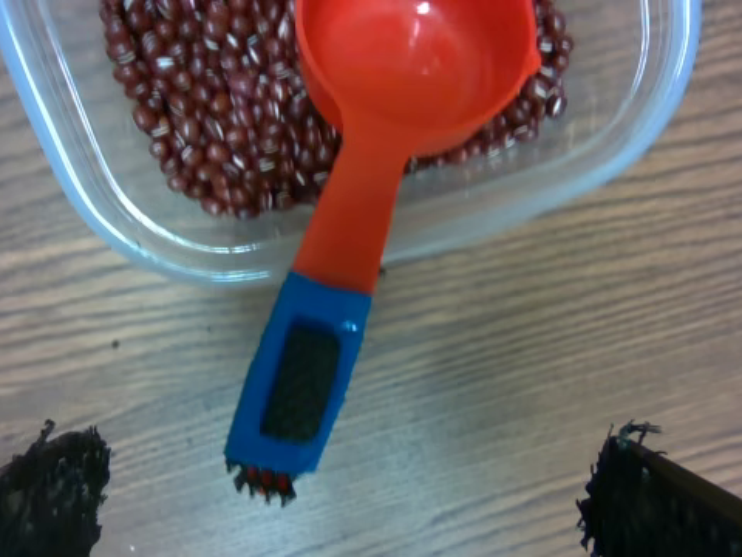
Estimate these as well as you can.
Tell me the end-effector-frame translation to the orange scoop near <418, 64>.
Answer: right 1.9 centimetres, up 6.6 centimetres and forward 9.3 centimetres
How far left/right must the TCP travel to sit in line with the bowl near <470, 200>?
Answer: right 3.0 centimetres
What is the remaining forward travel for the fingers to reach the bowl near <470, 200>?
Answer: approx. 5.7 centimetres
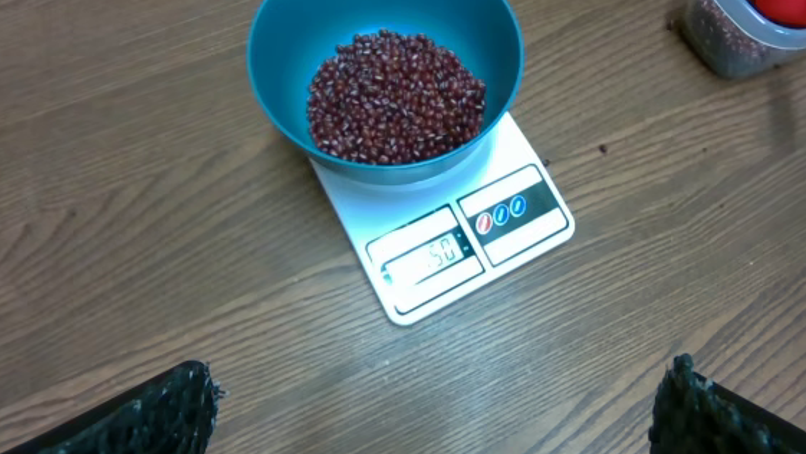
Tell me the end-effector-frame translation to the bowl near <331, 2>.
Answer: left 7.8 centimetres, up 6.8 centimetres and forward 29.0 centimetres
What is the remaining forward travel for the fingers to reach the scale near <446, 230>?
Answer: approx. 22.5 centimetres
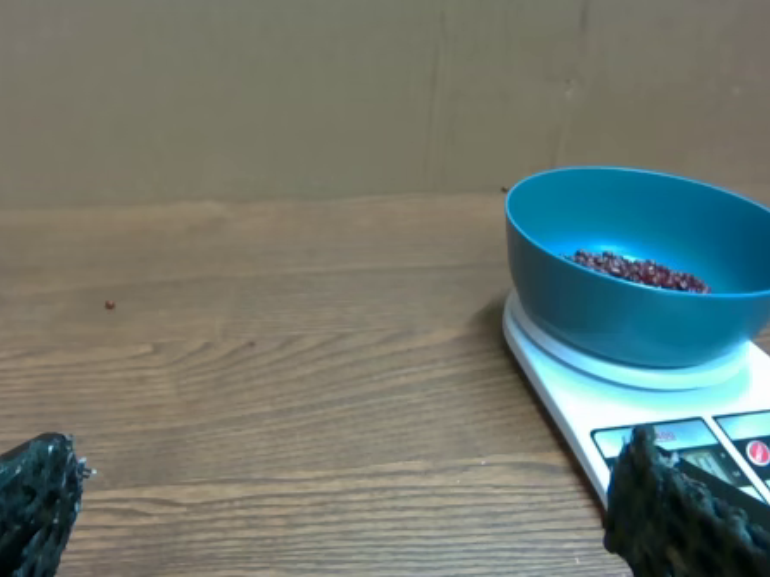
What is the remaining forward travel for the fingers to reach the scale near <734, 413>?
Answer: approx. 17.0 centimetres
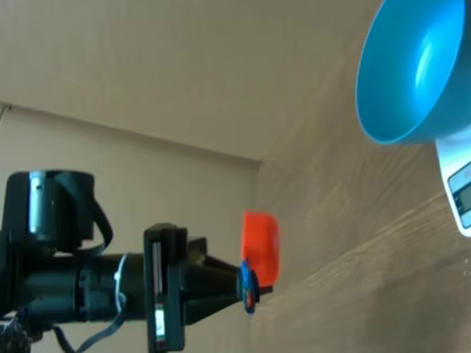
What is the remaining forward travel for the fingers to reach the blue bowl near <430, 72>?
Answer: approx. 41.1 centimetres
